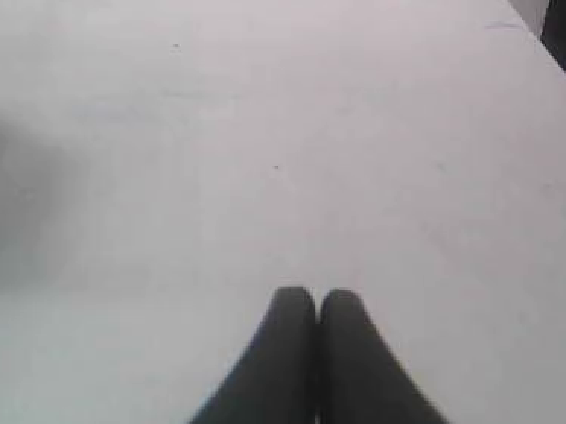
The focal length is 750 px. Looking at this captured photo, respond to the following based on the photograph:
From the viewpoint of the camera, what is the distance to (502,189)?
0.44 m

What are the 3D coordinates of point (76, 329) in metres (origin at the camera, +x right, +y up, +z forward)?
(-0.092, -0.052, 0.348)

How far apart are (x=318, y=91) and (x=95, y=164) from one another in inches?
6.45

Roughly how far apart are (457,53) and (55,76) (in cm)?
29.8

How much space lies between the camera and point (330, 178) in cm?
44.1

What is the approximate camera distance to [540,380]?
0.33 meters

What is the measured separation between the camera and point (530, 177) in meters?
0.45

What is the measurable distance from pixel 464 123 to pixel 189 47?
21.5 centimetres

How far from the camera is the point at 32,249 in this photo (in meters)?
0.39

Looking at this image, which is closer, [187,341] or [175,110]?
[187,341]

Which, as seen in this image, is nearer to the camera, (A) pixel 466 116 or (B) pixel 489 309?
(B) pixel 489 309

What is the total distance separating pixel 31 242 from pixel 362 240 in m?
0.17

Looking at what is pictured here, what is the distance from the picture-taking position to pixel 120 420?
31.3 cm

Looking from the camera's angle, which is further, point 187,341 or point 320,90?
point 320,90

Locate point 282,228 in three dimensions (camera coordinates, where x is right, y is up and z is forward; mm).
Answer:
(0, -9, 405)

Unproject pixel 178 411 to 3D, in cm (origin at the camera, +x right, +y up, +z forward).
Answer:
(-4.2, -8.1, 31.7)

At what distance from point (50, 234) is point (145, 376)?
10.8 centimetres

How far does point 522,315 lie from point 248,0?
0.39 meters

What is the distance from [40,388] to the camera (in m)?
0.32

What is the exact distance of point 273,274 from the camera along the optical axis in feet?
1.24

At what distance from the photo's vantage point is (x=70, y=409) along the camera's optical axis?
12.44 inches
